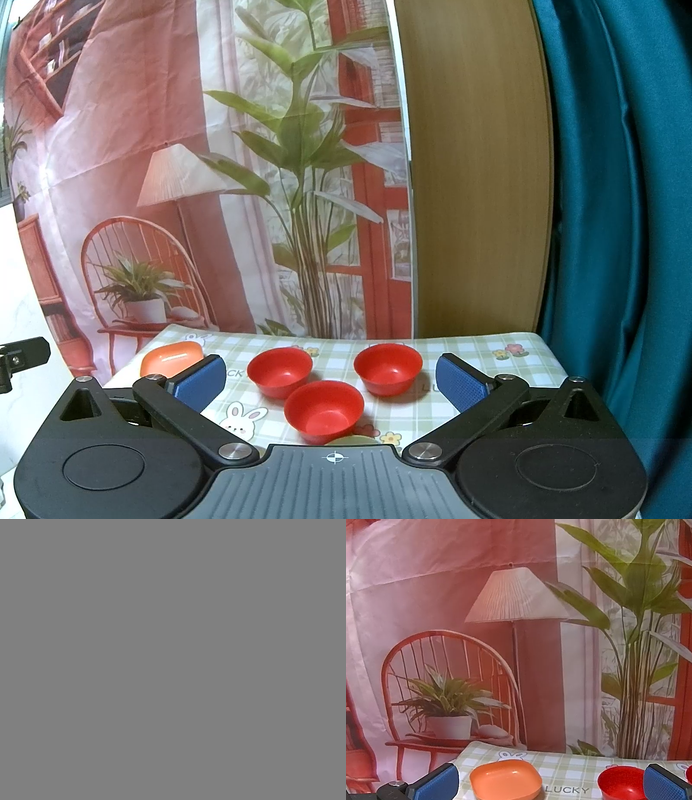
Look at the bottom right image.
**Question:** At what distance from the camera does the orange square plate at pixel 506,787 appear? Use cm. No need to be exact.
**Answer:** 58

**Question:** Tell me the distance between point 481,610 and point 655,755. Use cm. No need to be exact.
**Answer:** 58

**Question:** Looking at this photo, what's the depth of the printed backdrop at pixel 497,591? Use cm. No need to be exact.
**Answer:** 66

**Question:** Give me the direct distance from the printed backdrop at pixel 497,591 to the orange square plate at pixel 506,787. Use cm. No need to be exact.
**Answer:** 44

